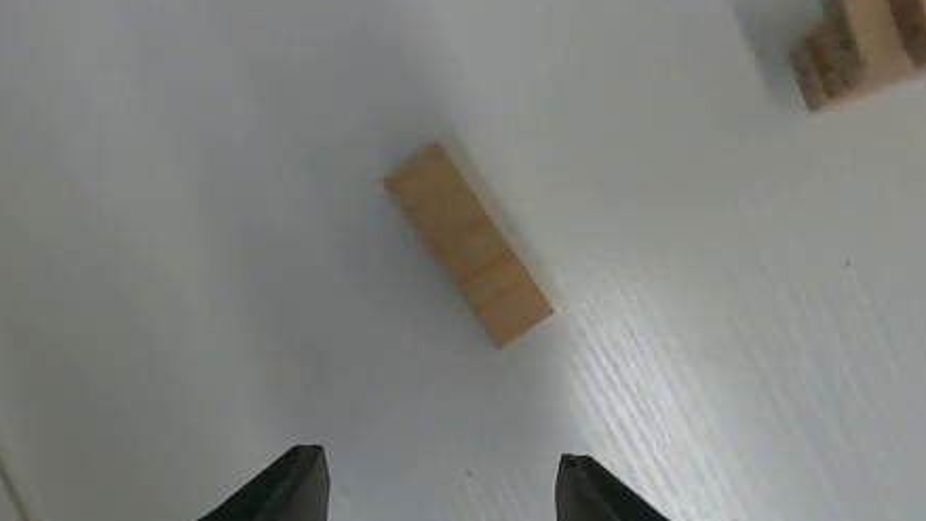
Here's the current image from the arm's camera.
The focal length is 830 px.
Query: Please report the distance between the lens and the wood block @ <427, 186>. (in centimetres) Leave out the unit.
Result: 29.6
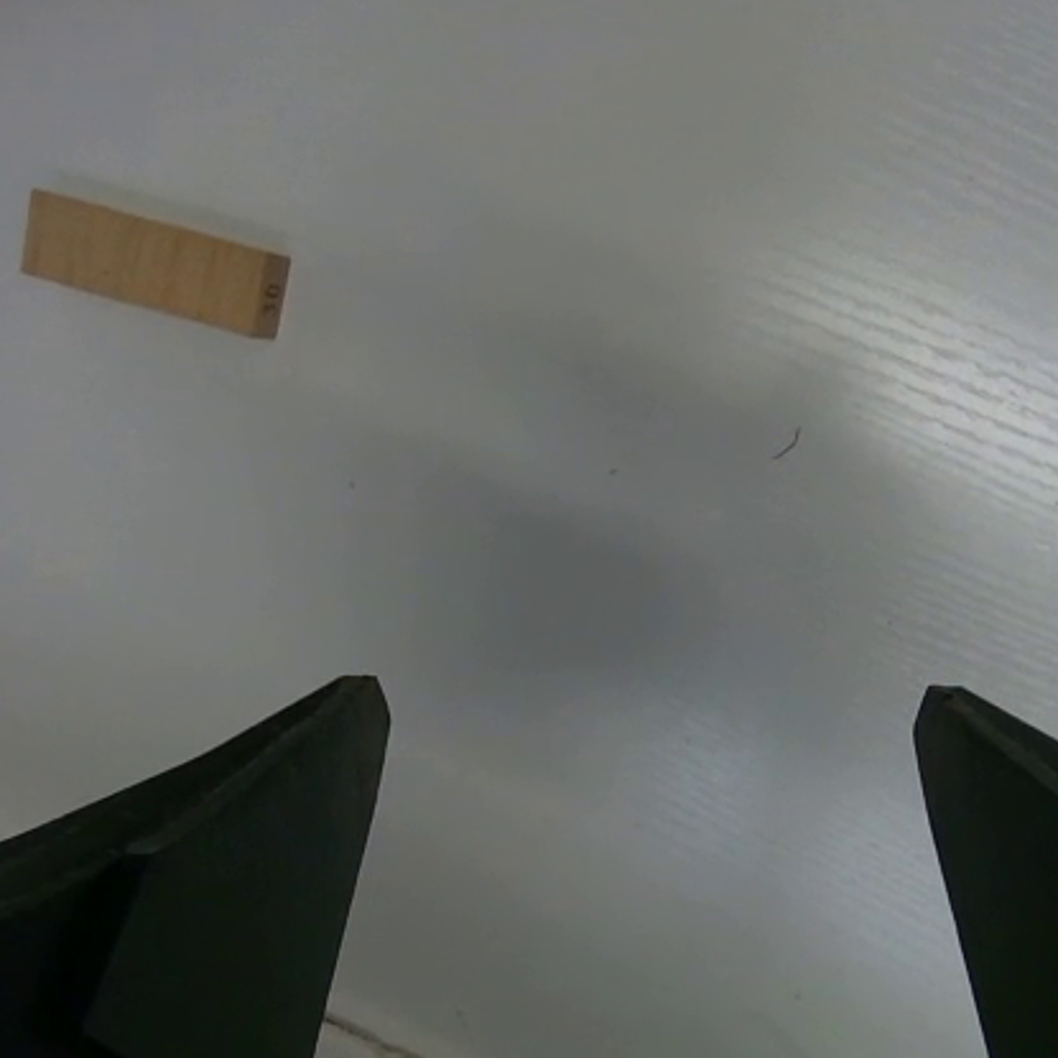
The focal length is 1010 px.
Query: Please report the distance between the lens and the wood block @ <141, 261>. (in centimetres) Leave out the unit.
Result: 28.5
